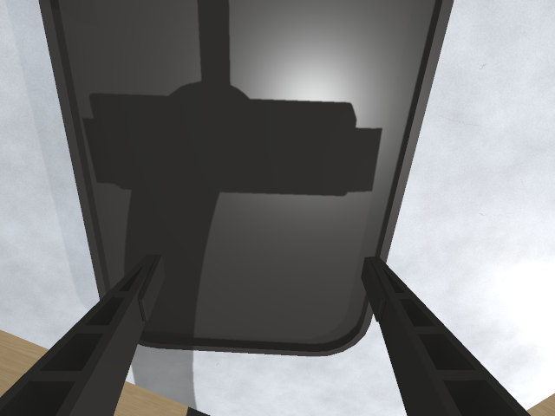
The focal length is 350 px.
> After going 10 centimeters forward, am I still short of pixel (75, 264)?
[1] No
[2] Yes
1
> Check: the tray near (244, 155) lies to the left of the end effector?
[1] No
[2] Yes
2
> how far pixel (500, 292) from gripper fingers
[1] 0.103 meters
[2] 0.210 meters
2
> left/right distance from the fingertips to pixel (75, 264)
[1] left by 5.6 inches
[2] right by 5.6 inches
1
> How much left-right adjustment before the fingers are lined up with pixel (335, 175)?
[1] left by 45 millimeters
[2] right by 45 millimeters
2
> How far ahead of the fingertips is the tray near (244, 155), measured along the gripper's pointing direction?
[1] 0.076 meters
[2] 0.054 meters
1
